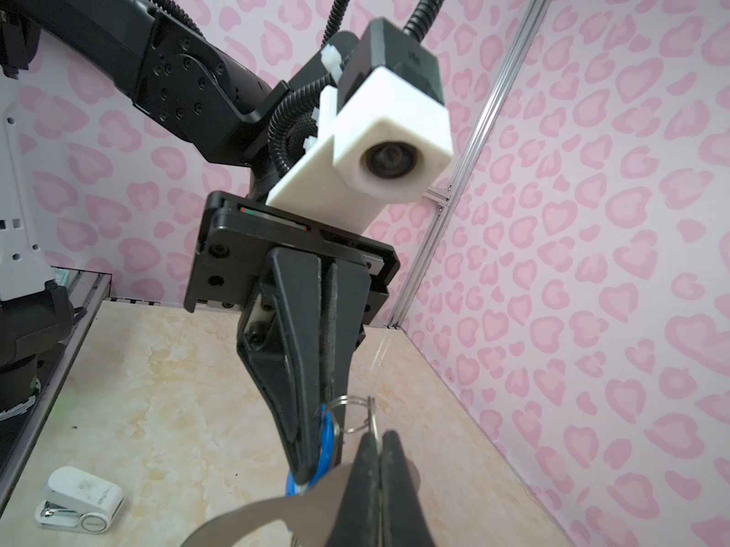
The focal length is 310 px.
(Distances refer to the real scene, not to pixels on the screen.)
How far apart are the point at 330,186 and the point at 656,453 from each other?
63.5 centimetres

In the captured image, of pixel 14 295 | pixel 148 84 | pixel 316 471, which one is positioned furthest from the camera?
pixel 14 295

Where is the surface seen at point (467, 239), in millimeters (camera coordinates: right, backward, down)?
(284, -832, -86)

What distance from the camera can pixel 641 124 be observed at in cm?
54.4

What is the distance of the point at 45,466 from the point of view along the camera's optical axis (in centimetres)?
33.7

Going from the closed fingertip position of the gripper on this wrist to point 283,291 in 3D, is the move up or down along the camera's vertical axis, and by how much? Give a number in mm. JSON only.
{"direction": "up", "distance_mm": 44}

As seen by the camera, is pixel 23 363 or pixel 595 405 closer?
pixel 23 363

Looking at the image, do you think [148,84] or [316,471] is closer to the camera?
[316,471]

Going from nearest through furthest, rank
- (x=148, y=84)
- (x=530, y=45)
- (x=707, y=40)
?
1. (x=148, y=84)
2. (x=707, y=40)
3. (x=530, y=45)

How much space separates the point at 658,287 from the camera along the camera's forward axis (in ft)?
1.590

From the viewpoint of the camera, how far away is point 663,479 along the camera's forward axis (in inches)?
17.29

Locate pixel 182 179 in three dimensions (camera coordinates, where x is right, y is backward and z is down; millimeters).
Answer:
(-362, -627, -175)

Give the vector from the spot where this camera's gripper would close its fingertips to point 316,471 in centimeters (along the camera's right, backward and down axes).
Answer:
(-1.9, -1.1, 1.2)

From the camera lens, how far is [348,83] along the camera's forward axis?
0.108 metres

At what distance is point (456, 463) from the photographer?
0.554m

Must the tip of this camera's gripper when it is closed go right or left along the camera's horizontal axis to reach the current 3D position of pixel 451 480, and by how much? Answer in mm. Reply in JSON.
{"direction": "right", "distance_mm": 146}

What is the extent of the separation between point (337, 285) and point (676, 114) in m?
0.707

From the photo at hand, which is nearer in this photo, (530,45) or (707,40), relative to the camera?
(707,40)

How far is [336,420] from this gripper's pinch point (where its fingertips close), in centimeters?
2.3

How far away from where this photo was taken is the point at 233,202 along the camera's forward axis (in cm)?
13.6

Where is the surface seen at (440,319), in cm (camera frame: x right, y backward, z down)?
(21.9, -86.8, 12.4)

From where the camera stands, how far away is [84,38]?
206mm

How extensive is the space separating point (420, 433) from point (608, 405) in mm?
332

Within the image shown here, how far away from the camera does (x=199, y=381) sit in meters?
0.503

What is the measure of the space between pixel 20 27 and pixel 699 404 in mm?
876

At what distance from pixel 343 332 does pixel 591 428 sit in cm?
61.9

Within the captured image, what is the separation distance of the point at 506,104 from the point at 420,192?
0.868 m
